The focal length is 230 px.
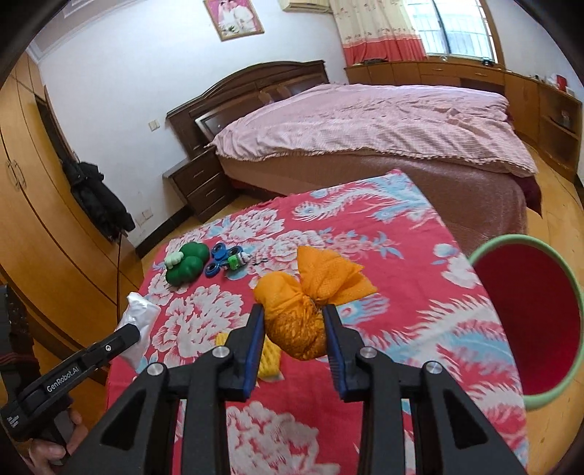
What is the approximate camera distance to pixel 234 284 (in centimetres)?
31.1

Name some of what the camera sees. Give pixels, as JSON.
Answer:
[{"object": "wooden wardrobe", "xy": [37, 238]}, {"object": "orange mesh bag", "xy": [296, 314]}, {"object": "yellow foam net", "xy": [269, 356]}]

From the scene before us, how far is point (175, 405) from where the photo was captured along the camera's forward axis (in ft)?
0.201

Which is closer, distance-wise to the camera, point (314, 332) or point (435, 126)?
point (314, 332)

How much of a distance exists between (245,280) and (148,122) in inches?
78.24

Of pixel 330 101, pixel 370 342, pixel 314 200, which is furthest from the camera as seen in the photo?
pixel 330 101

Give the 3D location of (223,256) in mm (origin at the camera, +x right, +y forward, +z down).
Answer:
(-113, 353, 4)

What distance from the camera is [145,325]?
0.170 meters

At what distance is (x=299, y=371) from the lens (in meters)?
0.194

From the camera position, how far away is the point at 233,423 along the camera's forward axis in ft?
0.558

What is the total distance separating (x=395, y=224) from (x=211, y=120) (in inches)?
79.06

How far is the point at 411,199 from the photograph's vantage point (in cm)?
31.3

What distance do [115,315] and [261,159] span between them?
1092 mm

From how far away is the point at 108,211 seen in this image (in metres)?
1.097

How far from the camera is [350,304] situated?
0.229 metres

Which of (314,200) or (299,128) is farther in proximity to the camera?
(299,128)

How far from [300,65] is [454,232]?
2.643 meters

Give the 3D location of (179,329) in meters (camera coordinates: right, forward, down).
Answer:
(-0.164, 0.282, 0.109)
